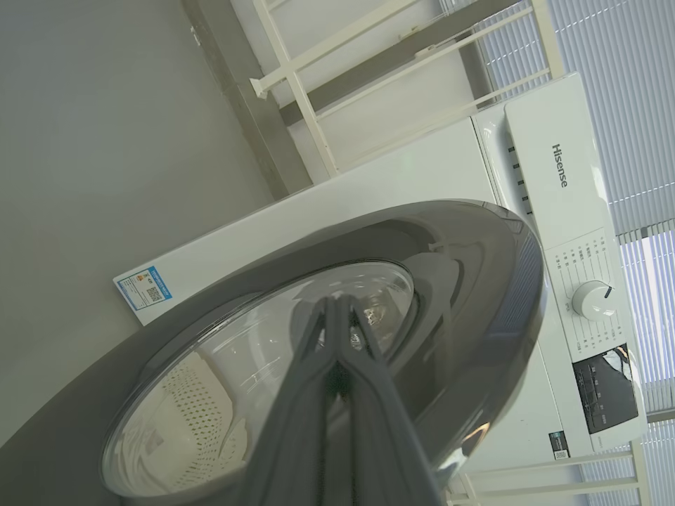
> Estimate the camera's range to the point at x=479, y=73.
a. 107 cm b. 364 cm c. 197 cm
a.
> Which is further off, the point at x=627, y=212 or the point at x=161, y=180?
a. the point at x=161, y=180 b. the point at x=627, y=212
b.
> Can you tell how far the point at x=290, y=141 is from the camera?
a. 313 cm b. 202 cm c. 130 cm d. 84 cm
c.
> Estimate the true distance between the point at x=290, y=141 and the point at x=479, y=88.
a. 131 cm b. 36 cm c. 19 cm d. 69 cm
d.
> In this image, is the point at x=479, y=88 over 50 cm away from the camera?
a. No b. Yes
b.
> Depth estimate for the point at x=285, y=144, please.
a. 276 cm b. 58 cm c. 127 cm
c.
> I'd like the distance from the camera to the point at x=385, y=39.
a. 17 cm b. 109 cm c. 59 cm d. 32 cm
b.
